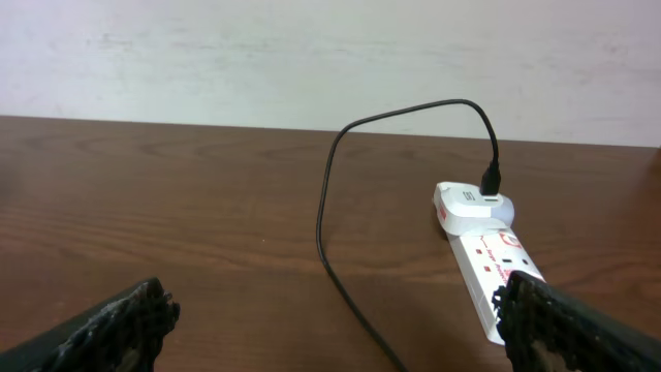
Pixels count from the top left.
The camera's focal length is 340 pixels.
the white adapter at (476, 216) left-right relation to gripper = right
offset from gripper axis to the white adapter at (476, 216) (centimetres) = 14.3 to the right; 9.2 down
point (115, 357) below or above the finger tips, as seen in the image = below
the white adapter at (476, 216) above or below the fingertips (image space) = above
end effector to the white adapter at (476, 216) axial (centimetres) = 21.1
